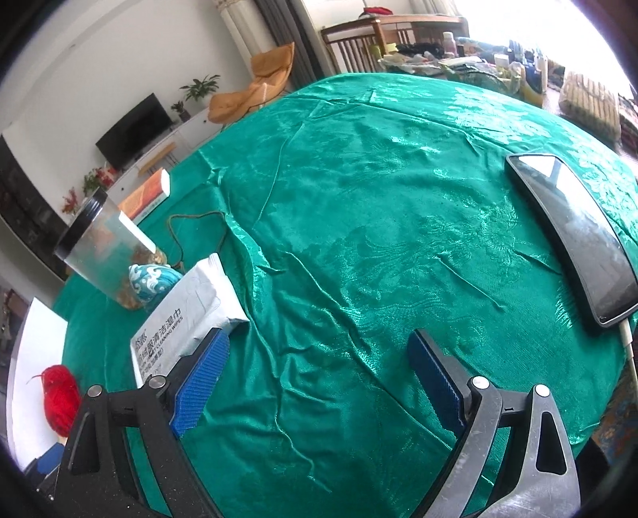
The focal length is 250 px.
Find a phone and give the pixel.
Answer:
[574, 235]

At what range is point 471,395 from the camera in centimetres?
6.0

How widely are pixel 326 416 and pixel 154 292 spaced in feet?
0.550

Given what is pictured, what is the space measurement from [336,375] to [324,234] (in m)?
0.099

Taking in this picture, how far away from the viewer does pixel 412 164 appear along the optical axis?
0.189 meters

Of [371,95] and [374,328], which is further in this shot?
[371,95]

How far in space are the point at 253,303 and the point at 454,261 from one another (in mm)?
129

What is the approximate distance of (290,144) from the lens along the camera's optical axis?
292 millimetres

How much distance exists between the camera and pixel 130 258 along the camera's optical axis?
187 millimetres

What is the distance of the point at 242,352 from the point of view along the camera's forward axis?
13.9cm

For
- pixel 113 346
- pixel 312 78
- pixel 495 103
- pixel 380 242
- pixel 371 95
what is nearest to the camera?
pixel 380 242

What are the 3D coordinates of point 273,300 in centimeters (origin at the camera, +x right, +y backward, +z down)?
(-2.7, -15.5, 2.3)

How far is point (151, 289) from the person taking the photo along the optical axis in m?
0.174

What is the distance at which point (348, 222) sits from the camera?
0.571ft

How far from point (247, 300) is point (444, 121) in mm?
278

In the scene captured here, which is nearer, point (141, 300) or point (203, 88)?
point (141, 300)

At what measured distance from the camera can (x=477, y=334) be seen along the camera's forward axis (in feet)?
0.327

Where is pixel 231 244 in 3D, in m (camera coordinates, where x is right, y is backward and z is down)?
(-0.074, -0.206, -0.018)
